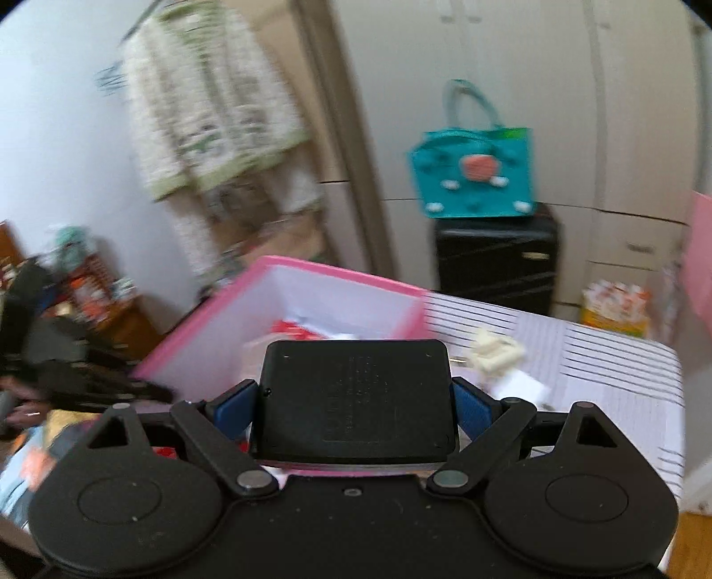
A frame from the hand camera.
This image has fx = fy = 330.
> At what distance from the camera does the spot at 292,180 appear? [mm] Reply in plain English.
Close to 1217 millimetres.
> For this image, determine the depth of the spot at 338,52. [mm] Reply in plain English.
I'd estimate 797 millimetres.
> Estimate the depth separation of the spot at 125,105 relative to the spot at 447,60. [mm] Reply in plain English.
Roughly 341 millimetres.
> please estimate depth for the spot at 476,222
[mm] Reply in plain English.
Roughly 808 millimetres.
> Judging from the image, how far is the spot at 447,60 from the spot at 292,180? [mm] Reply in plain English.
Close to 743 millimetres.
